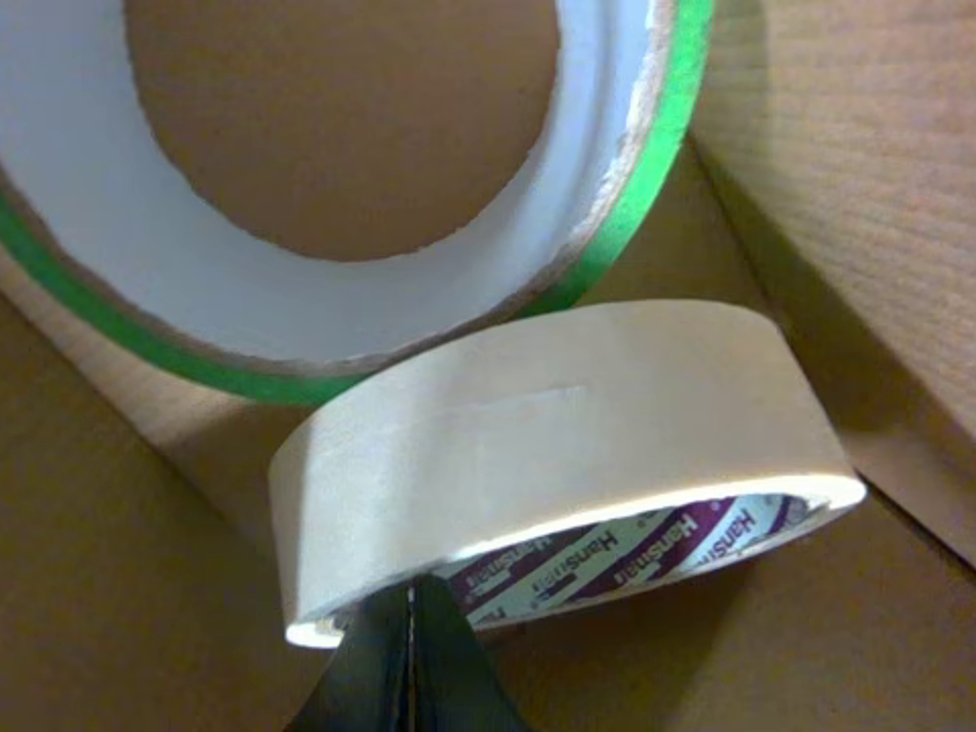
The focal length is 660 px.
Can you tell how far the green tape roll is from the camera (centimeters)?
It's about 9 centimeters away.
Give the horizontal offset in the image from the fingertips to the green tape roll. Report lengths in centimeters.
I'd say 2 centimeters left.
